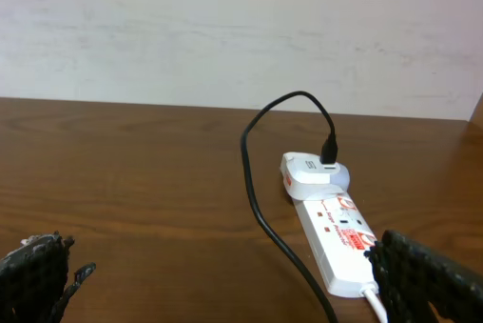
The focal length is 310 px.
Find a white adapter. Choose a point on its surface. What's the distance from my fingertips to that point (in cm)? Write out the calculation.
Where the fingertips would meet: at (214, 263), depth ≈ 9.5 cm
White adapter: at (341, 237), depth ≈ 30.6 cm
Ahead = object depth - fingertip depth = 30.6 - 9.5 = 21.1 cm
Right of the fingertips ≈ 12.7 cm
Down from the fingertips ≈ 5.2 cm
Total distance = √(ahead² + right² + down²) = √(21.1² + 12.7² + 5.2²) = 25.2 cm
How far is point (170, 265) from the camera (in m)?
0.297
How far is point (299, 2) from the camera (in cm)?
53.8
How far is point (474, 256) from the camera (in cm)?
33.2
